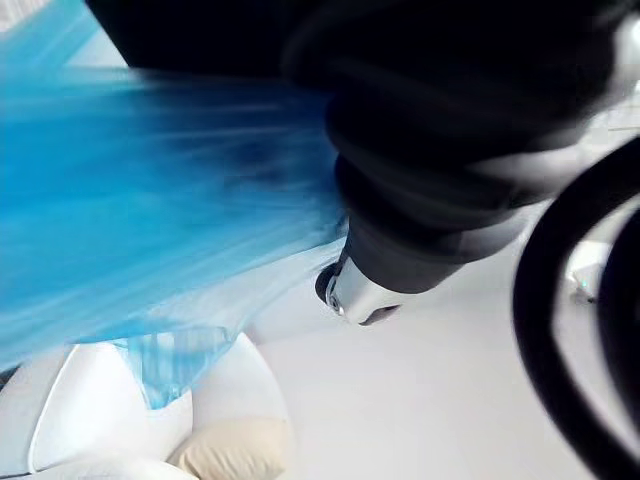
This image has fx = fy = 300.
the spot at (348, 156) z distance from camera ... 0.062m
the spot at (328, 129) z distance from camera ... 0.062m
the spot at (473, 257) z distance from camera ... 0.068m
